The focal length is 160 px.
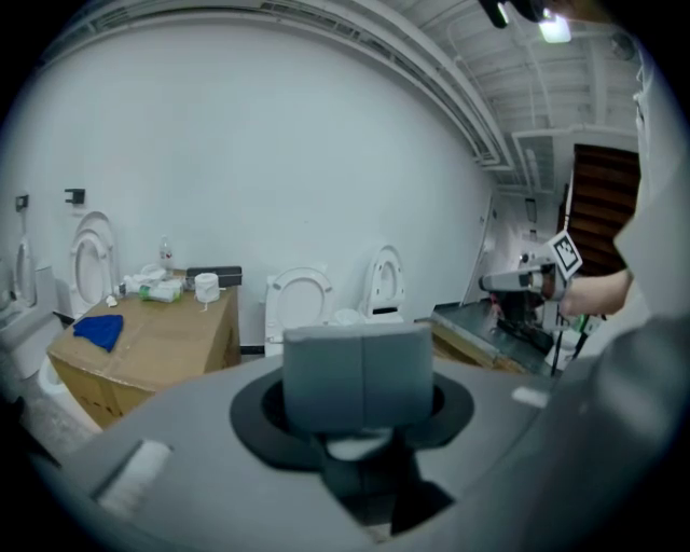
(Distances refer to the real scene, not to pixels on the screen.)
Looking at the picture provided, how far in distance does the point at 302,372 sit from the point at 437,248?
6.539 ft

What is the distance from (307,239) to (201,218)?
0.66m

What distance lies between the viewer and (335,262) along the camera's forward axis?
3.895 feet

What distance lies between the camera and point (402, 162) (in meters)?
1.21

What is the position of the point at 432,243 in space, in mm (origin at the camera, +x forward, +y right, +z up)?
(1661, 957, 310)

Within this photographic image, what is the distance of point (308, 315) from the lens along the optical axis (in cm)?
85.8

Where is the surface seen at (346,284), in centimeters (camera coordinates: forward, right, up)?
(128.2, 0.4, -10.2)

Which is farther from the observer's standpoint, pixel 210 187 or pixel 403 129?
pixel 403 129

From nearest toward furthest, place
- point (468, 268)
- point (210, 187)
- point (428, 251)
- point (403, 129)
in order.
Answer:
point (210, 187) < point (403, 129) < point (428, 251) < point (468, 268)

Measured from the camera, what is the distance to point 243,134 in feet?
2.20

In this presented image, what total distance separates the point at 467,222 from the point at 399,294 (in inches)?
65.11

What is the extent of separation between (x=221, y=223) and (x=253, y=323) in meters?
0.69

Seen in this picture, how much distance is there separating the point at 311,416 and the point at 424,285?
1965mm

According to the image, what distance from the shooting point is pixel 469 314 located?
2.22 metres

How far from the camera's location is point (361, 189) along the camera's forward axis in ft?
3.67

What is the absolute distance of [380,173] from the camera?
114.5 cm

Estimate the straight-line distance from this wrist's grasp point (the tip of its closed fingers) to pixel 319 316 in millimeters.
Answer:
807

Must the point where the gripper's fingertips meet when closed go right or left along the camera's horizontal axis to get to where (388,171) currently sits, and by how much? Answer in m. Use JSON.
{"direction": "right", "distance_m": 0.336}

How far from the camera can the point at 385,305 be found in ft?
4.07

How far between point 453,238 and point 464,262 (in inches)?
23.95

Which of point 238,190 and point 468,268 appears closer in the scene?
point 238,190

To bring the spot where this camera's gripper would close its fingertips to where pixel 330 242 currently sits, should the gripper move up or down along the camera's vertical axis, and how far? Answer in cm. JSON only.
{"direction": "up", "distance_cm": 25.8}

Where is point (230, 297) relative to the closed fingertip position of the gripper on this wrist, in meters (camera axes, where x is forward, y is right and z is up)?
(0.566, -0.560, -0.070)

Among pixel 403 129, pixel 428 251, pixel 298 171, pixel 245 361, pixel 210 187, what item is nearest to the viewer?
pixel 210 187

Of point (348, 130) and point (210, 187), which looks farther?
point (348, 130)

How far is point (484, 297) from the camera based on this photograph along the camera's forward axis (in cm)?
317.6

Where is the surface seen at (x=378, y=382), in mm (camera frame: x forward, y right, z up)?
(61, 14, -48)
